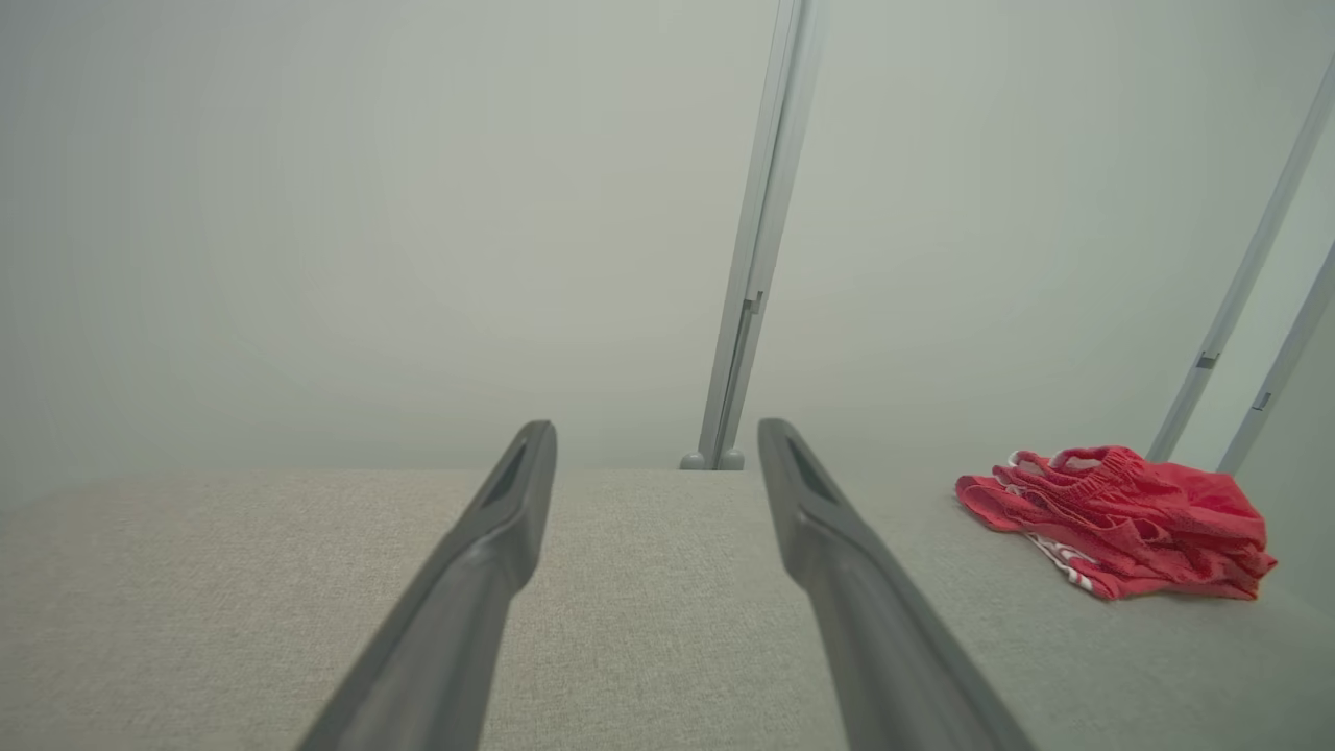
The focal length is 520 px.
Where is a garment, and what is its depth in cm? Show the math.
Position in the image: (1147, 528)
Edges: (1115, 446), (1115, 598)
Size in the image = 598 − 446 = 152 px
Physical size ≈ 11.5 cm
Depth = focal length × physical size / size in the image = 520 × 11.5 / 152 = 39.3 cm
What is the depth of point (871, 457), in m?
0.894
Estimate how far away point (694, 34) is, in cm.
57.2
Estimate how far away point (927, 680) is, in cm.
5.5
